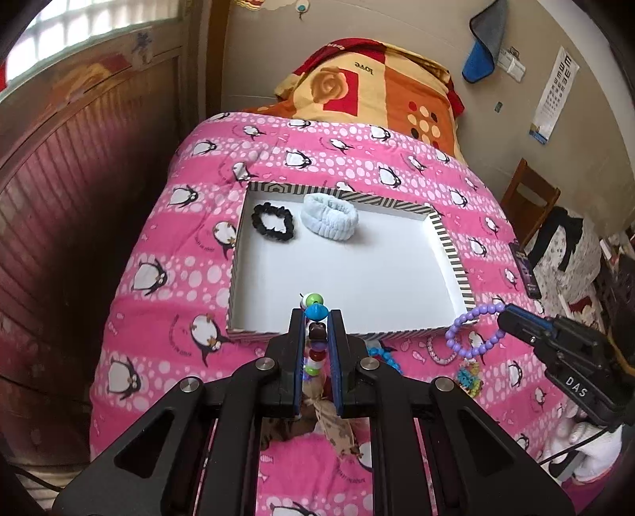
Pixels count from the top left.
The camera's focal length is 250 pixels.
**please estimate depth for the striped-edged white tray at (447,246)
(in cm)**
36.8 cm

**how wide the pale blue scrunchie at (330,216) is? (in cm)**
8.2 cm

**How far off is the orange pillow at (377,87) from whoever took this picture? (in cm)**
53.4 cm

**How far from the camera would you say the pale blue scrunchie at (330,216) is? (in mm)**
330 mm

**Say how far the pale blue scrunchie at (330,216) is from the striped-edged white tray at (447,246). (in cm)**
20.9 cm

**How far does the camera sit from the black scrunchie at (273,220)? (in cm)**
35.1 cm

